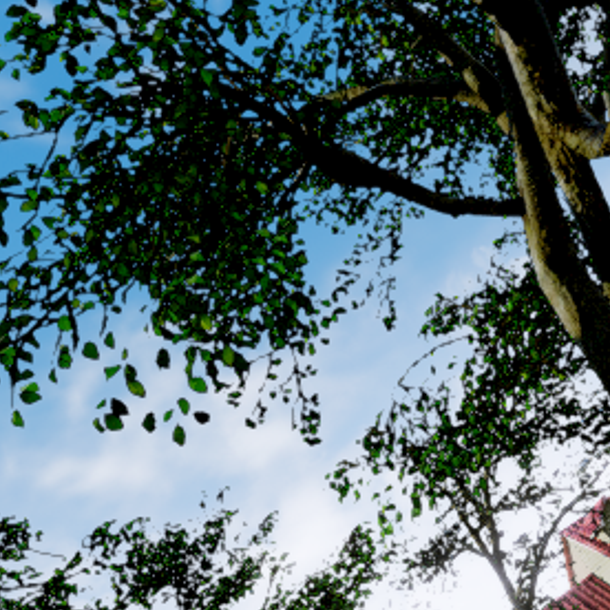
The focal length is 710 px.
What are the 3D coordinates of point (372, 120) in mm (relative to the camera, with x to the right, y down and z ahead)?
(2317, -6079, 22384)

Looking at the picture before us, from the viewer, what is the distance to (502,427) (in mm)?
6861

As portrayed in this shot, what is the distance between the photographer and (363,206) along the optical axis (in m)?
28.9

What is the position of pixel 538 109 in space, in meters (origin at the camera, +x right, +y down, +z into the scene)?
(0.81, -0.68, 2.27)

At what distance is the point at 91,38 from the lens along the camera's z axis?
445 centimetres

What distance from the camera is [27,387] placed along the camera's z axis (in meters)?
4.05

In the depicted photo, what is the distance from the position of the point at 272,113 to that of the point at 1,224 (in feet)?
6.39

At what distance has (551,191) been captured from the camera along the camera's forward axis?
15.8 feet

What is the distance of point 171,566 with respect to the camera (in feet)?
62.8

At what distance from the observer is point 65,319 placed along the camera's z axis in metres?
4.57

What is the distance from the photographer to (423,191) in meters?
5.46

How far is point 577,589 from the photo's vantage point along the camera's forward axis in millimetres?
42841

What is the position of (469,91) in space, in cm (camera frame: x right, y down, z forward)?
(152, -197, 610)
